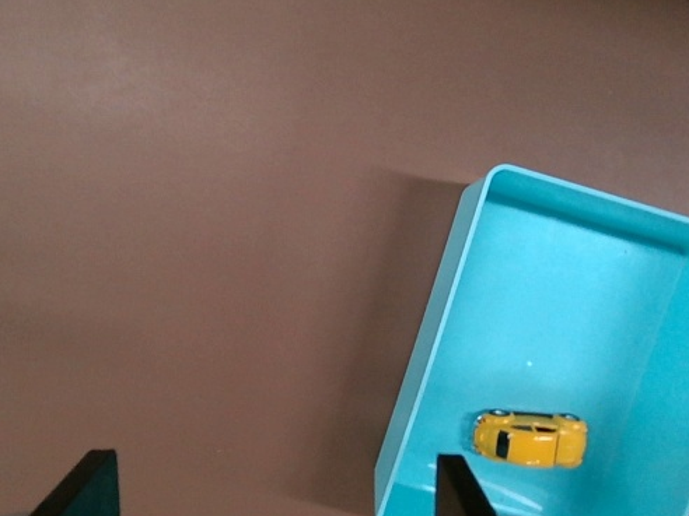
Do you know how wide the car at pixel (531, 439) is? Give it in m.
0.05 m
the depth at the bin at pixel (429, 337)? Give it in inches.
17 in
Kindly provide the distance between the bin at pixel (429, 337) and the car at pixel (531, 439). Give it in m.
0.15 m
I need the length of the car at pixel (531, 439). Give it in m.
0.10 m
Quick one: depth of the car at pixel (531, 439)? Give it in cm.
49 cm
